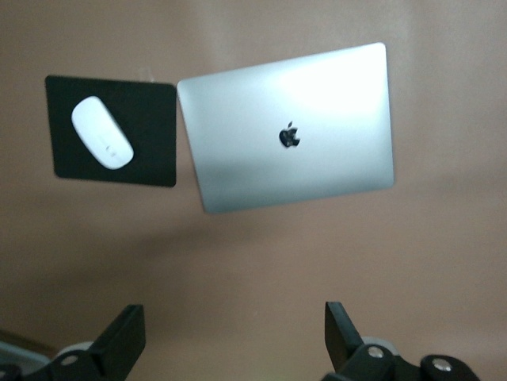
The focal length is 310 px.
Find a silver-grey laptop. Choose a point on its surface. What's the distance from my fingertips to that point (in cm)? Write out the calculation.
Where the fingertips would meet: at (236, 310), depth ≈ 16.4 cm
Silver-grey laptop: at (293, 130), depth ≈ 46.2 cm
Forward = object depth - fingertip depth = 46.2 - 16.4 = 29.8 cm
Right of the fingertips ≈ 6.7 cm
Down from the fingertips ≈ -15.7 cm
Total distance = √(forward² + right² + down²) = √(29.8² + 6.7² + (-15.7)²) = 34.3 cm
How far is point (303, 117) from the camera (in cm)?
45.6
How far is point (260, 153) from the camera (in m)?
0.474
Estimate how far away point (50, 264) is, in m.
0.553
